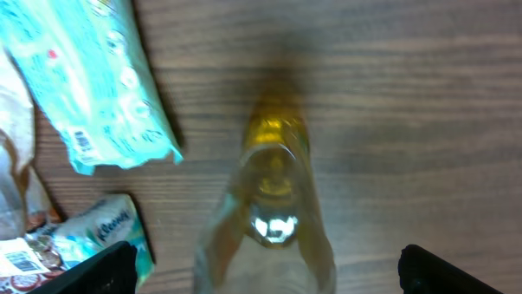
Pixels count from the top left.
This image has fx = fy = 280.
Query: Does reaching the packet located at 72,42 mean moving the hand left or right?
Result: My answer: left.
Query: Please estimate how far the packet located at 72,42 lies ahead of the gripper tips along its pointing axis. (Unit: centimeters)
Result: I'd say 9.6 centimeters.
